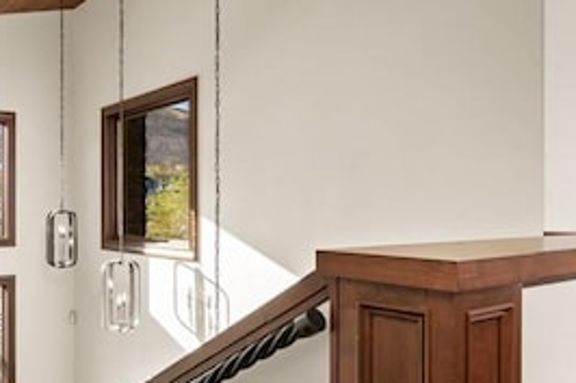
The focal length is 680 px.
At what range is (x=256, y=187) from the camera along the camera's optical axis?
4032 mm

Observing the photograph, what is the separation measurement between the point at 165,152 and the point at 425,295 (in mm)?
3864

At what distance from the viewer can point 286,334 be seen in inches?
64.4

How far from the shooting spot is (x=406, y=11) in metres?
3.18

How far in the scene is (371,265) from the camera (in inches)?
52.9

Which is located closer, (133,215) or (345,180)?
(345,180)

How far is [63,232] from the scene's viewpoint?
5003 millimetres

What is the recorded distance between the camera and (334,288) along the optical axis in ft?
4.69

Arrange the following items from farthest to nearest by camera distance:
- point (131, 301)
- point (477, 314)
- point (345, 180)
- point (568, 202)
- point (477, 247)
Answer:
point (131, 301)
point (345, 180)
point (568, 202)
point (477, 247)
point (477, 314)

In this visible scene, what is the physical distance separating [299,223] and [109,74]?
248 centimetres

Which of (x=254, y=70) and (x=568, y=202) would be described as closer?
(x=568, y=202)

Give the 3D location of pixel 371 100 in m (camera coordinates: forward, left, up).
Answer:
(3.35, -0.36, 0.42)

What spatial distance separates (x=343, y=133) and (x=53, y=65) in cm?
340

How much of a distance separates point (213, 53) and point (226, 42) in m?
0.15

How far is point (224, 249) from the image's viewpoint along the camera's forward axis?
14.1 feet

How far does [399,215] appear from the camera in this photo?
10.6 ft

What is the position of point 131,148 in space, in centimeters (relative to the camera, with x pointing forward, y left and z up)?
(535, 126, 35)

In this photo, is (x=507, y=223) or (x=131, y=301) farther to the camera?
(x=131, y=301)

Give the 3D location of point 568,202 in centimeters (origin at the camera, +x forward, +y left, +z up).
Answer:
(272, -95, -4)

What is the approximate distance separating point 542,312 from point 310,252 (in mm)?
2149

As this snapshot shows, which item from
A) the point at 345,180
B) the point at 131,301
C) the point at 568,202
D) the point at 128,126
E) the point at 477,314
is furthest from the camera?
the point at 128,126

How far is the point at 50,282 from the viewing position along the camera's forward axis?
582 cm

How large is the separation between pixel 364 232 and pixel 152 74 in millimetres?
2244
